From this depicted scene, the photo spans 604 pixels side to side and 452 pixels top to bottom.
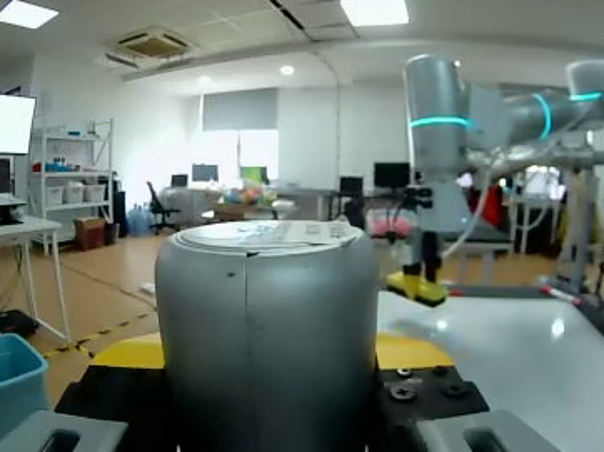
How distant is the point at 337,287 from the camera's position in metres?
0.072

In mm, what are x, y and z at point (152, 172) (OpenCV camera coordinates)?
(-2445, -840, 5387)

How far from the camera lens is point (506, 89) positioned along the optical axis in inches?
164.11

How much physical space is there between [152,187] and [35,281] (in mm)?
2976

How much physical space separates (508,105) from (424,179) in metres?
0.241

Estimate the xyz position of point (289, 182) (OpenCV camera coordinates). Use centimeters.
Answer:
(-18.4, -64.3, 523.0)

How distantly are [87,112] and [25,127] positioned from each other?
3167 mm

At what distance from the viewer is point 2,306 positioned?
1.933 metres

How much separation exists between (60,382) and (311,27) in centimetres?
387.4

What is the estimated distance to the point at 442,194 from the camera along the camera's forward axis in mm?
516

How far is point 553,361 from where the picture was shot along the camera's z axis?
0.422 metres

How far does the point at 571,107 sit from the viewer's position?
0.588 meters

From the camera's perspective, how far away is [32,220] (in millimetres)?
1580

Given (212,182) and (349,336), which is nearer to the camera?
(349,336)

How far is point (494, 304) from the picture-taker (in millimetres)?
685

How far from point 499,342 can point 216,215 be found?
2.069 metres

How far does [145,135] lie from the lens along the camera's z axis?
16.987ft

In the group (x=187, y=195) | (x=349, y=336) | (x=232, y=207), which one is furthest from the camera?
(x=187, y=195)

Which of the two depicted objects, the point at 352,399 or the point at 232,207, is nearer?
the point at 352,399

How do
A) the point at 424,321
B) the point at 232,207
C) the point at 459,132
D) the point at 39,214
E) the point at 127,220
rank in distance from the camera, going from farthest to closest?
1. the point at 127,220
2. the point at 39,214
3. the point at 232,207
4. the point at 424,321
5. the point at 459,132

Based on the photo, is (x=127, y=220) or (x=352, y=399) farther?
(x=127, y=220)

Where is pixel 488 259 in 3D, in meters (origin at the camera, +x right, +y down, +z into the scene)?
(0.879, 0.178, 1.509)

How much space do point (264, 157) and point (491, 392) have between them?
16.823 ft
